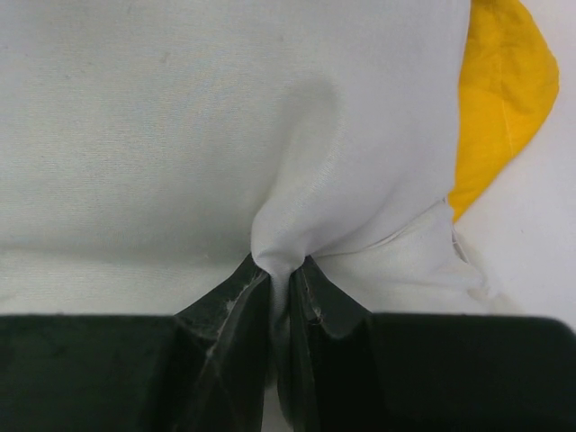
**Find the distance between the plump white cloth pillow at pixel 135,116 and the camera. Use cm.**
About 9.6 centimetres.

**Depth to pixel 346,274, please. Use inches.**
Estimated at 4.9 inches.

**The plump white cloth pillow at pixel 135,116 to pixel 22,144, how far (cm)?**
It's about 3.2 centimetres.

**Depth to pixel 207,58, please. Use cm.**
Roughly 9.3 centimetres.

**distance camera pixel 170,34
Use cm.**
Its depth is about 9.1 centimetres.

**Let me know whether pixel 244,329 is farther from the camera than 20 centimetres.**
No

